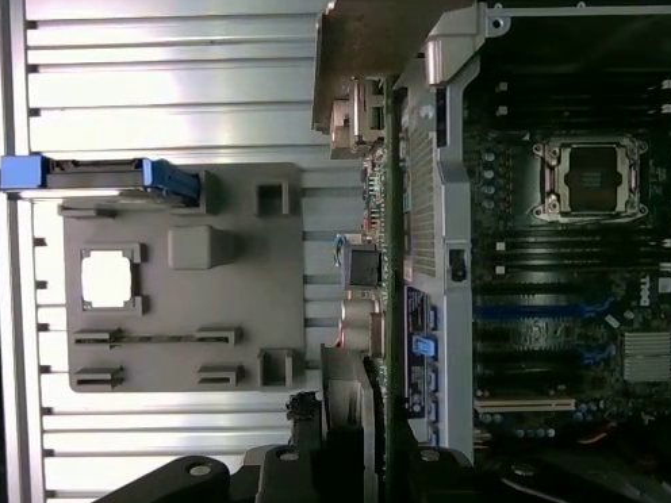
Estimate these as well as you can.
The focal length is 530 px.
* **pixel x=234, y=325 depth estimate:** 48.7 cm.
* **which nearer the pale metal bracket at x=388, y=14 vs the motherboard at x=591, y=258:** The pale metal bracket.
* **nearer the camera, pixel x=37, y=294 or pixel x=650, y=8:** Pixel x=650, y=8.
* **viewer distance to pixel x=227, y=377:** 47.0 cm.
